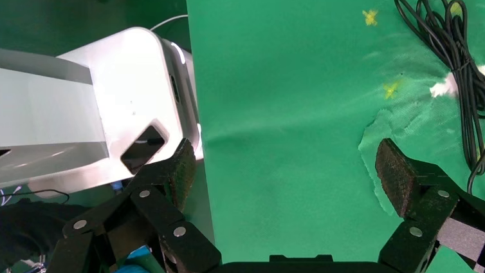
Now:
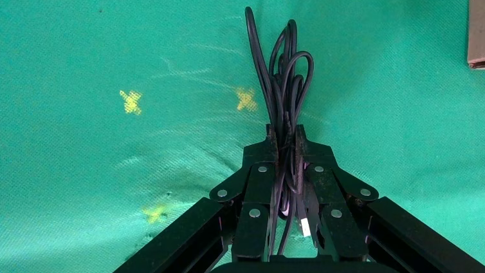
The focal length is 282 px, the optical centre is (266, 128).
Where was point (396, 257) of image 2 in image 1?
on the gripper
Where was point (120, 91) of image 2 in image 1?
[363, 11]
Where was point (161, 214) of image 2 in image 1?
[394, 91]
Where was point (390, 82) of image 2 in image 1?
out of view
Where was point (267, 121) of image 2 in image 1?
[472, 18]
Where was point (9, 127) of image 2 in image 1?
[295, 41]
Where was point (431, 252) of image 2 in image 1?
on the gripper
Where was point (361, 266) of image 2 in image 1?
on the gripper
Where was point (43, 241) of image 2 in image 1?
[313, 113]
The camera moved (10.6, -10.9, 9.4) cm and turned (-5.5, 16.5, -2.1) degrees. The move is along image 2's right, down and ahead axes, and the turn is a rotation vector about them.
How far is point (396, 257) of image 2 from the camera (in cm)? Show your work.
In image 1: it moves with the camera, so can't triangulate
Depth by eye ≈ 8.7 cm
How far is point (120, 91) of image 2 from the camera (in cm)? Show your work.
In image 1: (363, 11)
Lens distortion: small
Without the rotation = (363, 11) rotated by (5.5, -16.5, 2.1) degrees = (285, -12)
Disparity in x = 285 - 120 = 165 px
Pixels from centre = 285 - 266 = 19 px
Depth = (focal length × move right - pixels from centre × move ahead) / disparity = (282 × 10.6 - 19 × 9.4) / 165 = (2989.2 - 178.6) / 165 = 2810.6 / 165 = 17.0 cm
